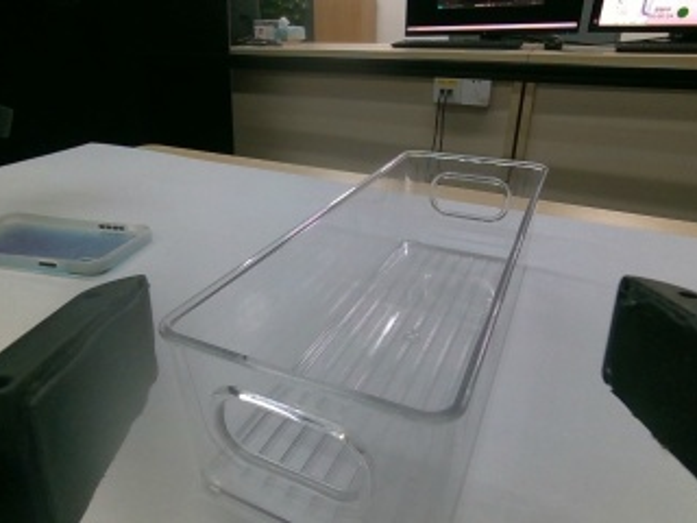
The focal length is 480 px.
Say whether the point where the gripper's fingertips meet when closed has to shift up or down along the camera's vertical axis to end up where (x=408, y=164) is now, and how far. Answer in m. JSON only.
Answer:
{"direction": "up", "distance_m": 0.077}

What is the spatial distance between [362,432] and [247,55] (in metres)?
1.71

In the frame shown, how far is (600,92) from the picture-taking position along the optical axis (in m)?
1.33

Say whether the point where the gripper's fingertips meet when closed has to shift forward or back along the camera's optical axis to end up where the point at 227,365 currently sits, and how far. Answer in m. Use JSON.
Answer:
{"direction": "forward", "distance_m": 0.028}

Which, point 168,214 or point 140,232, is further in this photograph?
point 168,214

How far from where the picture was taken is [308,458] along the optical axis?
19.3 centimetres

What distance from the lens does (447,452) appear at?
12.4cm

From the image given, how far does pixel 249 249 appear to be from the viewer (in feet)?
1.22

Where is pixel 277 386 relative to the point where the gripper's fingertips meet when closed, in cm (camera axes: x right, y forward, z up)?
(-2.6, 2.4, -3.0)

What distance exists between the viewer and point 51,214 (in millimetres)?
436

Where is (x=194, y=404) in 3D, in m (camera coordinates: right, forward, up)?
(-0.052, 0.158, -0.048)

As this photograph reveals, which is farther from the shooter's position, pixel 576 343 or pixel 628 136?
pixel 628 136

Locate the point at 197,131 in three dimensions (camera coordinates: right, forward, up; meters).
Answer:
(-0.444, 1.372, 0.380)

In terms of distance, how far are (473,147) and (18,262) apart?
4.578 feet

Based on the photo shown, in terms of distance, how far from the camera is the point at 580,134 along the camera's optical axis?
139.7 centimetres

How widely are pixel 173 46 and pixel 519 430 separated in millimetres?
1313

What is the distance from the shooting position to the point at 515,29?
5.406 feet

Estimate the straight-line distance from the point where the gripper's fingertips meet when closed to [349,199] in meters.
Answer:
0.16

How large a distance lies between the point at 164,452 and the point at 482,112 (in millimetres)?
1465

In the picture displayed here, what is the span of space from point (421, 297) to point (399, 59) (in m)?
1.33

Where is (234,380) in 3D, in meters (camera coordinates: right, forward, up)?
(-0.035, 0.143, -0.036)

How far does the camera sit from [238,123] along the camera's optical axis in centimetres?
179.8

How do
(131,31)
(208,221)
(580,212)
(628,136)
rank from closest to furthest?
(208,221) → (580,212) → (131,31) → (628,136)

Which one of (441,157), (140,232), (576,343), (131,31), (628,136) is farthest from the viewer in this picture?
(628,136)

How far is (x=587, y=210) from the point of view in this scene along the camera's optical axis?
0.51 m

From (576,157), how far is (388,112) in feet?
1.95
